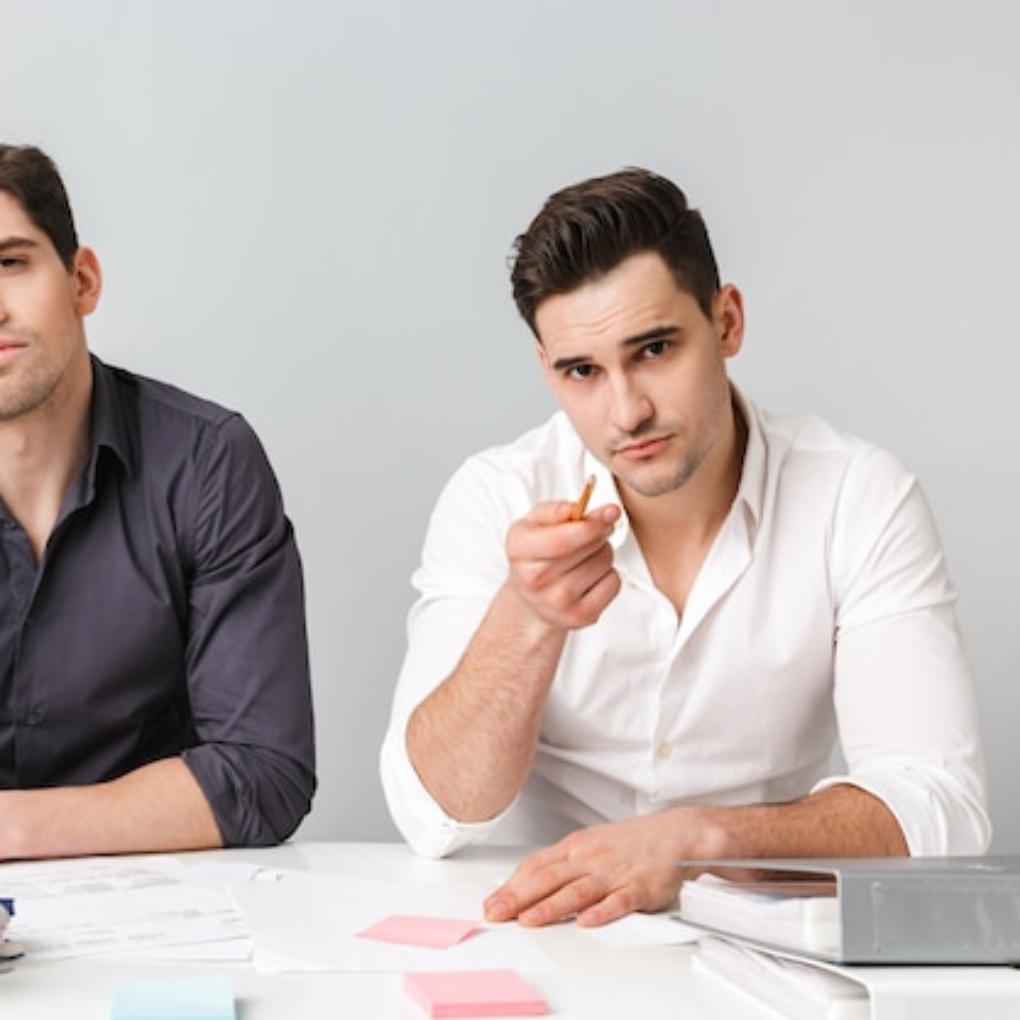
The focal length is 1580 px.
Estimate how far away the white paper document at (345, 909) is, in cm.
135.3
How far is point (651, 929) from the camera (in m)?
1.344
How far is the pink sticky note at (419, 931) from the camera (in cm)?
134.3
